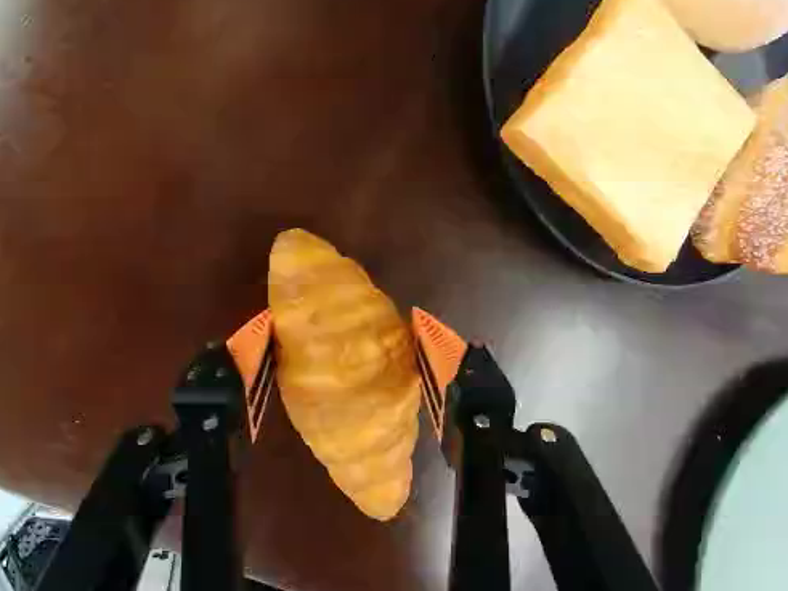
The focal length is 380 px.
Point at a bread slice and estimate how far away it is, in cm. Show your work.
Location: (629, 127)
Endpoints: (562, 53), (708, 197)
Span in pixels = √((708 − 562)² + (197 − 53)²) = 205 px
True span ≈ 11.0 cm
Depth = focal length × true span / span in pixels = 380 × 11.0 / 205 = 20.4 cm
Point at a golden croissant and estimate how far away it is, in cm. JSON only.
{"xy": [349, 378], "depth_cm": 15.7}
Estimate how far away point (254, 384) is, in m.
0.147
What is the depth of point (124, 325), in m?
0.182
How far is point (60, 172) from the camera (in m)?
0.175
